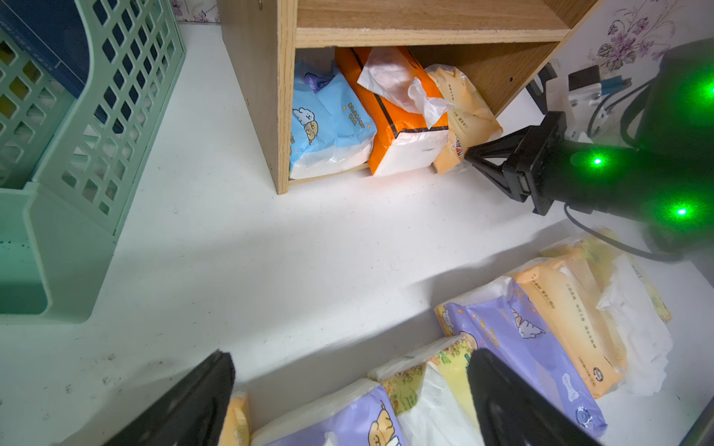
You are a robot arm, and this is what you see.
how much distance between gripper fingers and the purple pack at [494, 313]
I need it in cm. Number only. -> 20.6
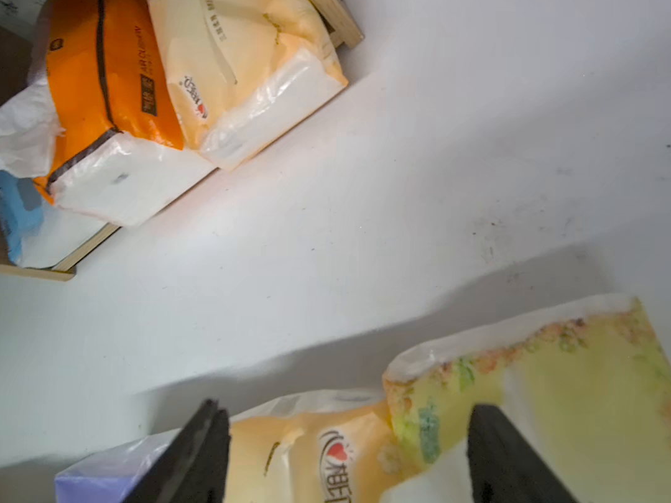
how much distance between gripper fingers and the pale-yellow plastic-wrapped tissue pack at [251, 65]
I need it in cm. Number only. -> 17.7
